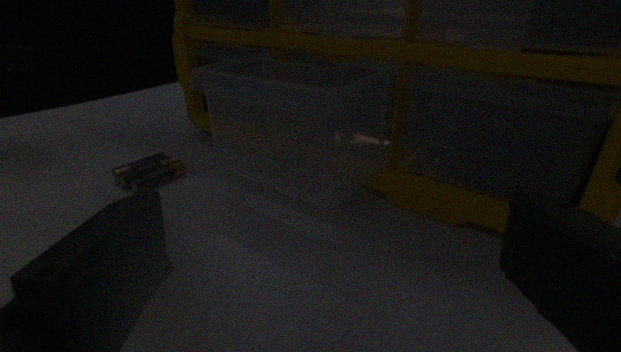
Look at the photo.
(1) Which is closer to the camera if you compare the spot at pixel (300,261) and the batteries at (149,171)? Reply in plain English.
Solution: The spot at pixel (300,261) is nearer the lens.
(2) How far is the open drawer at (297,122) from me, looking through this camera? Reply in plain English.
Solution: Roughly 216 millimetres.
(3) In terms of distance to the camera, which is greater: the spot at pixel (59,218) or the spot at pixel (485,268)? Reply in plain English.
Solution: Looks like the spot at pixel (59,218).
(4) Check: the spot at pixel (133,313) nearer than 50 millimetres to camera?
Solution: nope
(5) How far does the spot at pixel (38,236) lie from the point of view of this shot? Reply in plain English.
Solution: About 241 millimetres.
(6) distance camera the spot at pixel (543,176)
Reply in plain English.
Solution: Close to 220 millimetres.
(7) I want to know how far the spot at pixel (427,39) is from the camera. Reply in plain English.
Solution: Around 237 millimetres.
